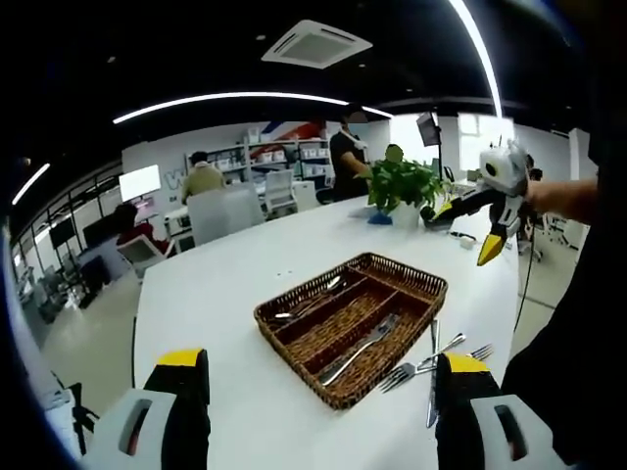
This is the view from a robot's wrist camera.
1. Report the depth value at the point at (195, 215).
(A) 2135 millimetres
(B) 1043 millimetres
B
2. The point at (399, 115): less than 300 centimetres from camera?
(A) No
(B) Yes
A
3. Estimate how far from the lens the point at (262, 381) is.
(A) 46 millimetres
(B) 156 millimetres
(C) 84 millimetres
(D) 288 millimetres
D
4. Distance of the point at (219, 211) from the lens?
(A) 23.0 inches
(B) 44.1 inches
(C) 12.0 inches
B
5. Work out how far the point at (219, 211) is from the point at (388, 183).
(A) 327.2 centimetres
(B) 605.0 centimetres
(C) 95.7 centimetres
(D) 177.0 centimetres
C
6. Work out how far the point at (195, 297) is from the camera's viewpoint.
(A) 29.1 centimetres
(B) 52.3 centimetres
B
